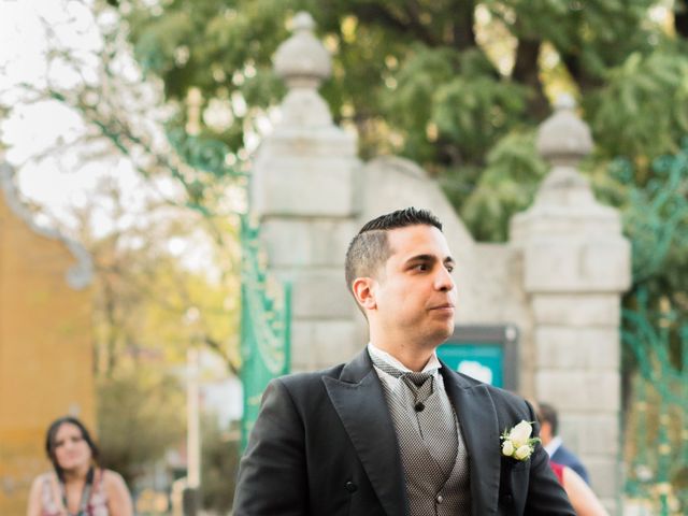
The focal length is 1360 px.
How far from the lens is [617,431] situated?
9109 millimetres

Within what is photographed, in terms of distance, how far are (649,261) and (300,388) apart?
7.18m

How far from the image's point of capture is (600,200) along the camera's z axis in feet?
37.0

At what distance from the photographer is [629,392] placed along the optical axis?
1251 cm

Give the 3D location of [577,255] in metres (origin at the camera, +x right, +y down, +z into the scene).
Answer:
(1.57, -0.02, 9.14)

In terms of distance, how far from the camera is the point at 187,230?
20.8 meters

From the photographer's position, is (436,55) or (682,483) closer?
(682,483)

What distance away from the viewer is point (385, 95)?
1273 centimetres

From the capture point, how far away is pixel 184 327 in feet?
76.5

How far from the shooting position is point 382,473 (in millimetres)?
2949

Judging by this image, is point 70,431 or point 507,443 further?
point 70,431

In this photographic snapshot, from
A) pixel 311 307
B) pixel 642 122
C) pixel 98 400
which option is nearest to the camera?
pixel 311 307

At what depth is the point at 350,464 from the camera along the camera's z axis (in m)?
2.99

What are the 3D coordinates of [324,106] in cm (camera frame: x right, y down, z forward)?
(-13, -98, 880)

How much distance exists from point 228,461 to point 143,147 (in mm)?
17599

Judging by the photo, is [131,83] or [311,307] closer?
[311,307]

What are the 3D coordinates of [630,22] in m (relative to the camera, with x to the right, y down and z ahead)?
(2.67, -2.20, 12.65)

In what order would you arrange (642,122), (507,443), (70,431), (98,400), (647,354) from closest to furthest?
(507,443), (70,431), (647,354), (642,122), (98,400)

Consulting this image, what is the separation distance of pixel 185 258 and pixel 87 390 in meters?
9.18

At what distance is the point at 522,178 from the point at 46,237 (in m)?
4.43

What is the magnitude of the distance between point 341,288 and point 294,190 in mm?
686

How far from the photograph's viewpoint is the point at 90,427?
39.9 feet

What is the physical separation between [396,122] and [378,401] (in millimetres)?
10119
